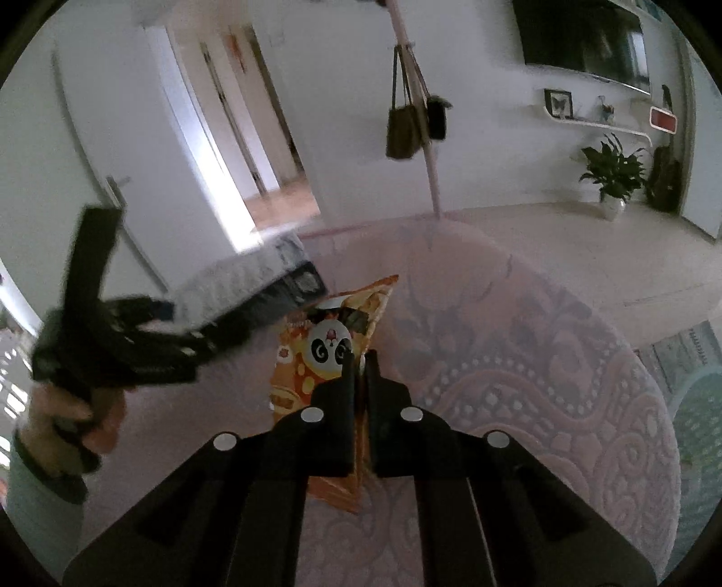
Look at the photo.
(1) In this photo, does pixel column 528, row 291 lie less than 30 cm from the point the shot was taken from? (Y/N)
Solution: Y
(2) what is distance between pixel column 492, row 274 and pixel column 141, row 189
Solution: 162.1 cm
(3) Estimate depth: pixel column 140, row 290.
Solution: 111.3 cm
(4) what is distance of pixel column 141, row 189 to the camera
Solution: 105.2 cm
(5) distance camera pixel column 492, row 274
Solution: 18.3 cm
(6) Find the distance between pixel column 352, row 103 and the camera.
Solution: 121.8 cm
(7) Is pixel column 216, row 384 set back farther from the camera than pixel column 526, row 248? (Y/N)
Solution: N
